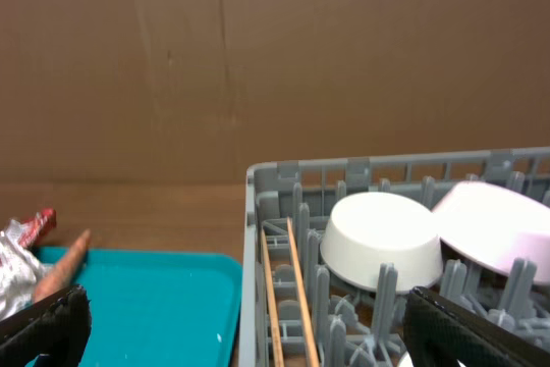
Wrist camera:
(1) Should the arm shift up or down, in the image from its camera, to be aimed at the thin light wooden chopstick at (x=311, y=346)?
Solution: Down
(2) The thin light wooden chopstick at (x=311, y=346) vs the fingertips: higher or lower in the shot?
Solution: Lower
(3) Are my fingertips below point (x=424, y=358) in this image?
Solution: No
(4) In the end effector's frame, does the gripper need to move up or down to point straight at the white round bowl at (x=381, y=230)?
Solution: Down
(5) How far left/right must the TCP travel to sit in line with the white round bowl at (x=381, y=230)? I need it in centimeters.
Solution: Right by 12.1 cm
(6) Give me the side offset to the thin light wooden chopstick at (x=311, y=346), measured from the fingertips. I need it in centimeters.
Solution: Right by 5.1 cm
